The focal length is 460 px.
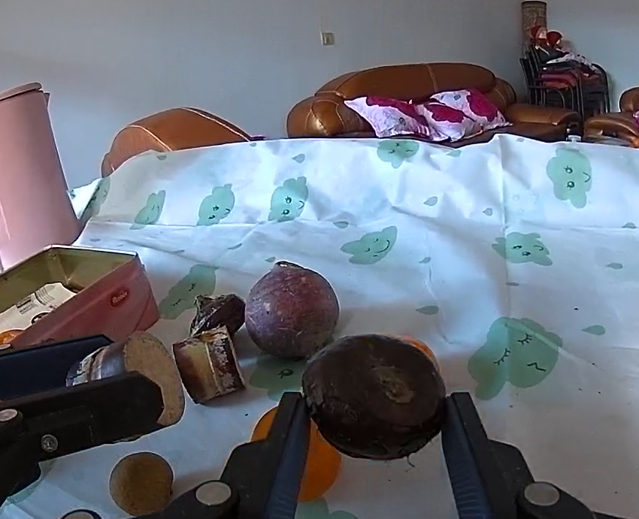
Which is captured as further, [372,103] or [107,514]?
[372,103]

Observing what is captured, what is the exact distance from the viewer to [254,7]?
255.8 centimetres

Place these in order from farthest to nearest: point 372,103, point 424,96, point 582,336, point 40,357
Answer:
point 424,96 → point 372,103 → point 582,336 → point 40,357

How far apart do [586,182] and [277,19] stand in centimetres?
277.1

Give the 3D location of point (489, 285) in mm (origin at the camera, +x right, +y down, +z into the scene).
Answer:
(105, 16, 273)

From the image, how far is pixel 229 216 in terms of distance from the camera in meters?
0.501

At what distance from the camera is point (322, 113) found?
2.680 meters

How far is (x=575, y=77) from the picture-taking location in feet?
10.898

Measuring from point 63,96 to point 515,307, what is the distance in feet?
8.302

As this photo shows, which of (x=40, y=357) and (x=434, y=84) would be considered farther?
(x=434, y=84)

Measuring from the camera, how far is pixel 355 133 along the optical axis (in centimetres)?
260.7

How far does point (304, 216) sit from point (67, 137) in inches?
88.79

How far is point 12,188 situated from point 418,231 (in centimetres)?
47.1

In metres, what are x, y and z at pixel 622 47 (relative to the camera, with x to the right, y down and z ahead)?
(2.711, -2.036, 3.271)

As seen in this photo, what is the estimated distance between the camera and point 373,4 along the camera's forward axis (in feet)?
9.892

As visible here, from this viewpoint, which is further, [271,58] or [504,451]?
[271,58]

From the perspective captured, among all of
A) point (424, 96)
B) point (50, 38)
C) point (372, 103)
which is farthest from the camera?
point (424, 96)

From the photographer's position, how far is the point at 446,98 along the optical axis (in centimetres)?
293.6

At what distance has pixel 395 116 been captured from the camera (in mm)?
2527

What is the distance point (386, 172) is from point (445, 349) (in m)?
0.257

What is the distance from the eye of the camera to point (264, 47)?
268.3cm

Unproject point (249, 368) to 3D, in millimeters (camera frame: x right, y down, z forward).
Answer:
(-39, 60, 250)

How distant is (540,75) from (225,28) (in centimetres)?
279.2
